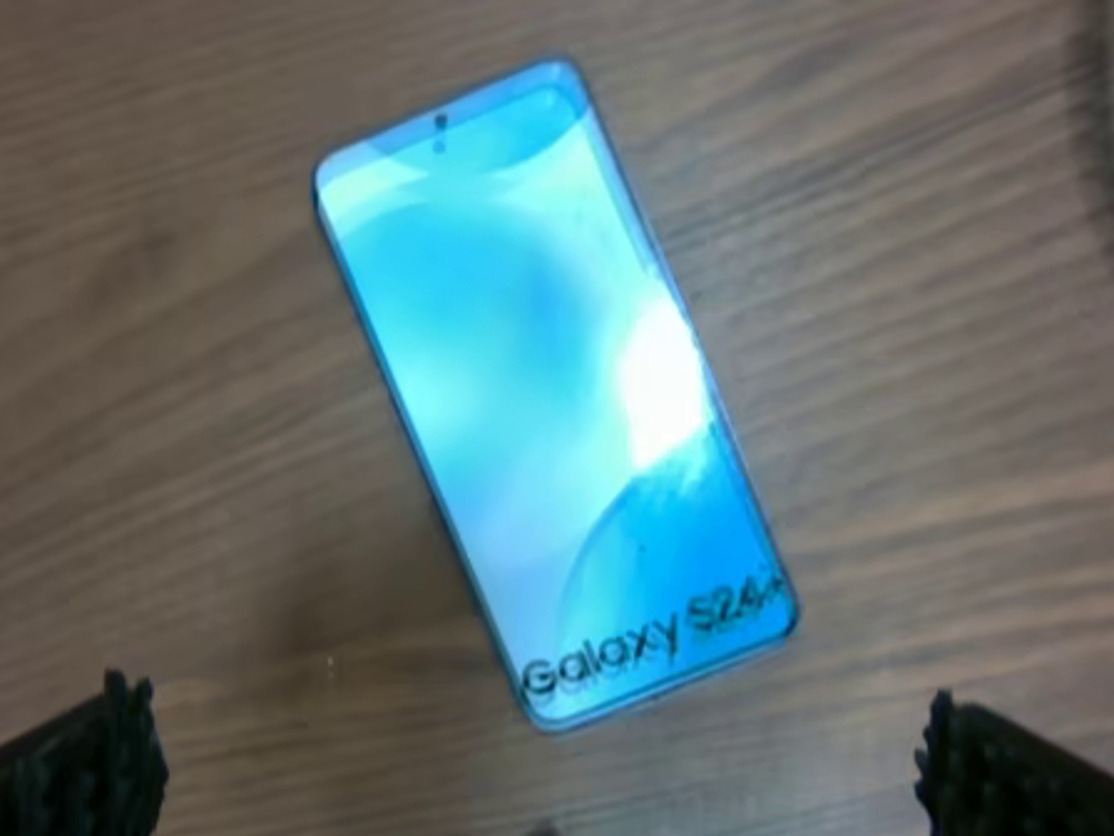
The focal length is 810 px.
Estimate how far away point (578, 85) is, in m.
0.202
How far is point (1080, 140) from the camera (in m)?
0.205
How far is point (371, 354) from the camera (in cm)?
21.2
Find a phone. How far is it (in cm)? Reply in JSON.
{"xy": [506, 269], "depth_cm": 20.2}
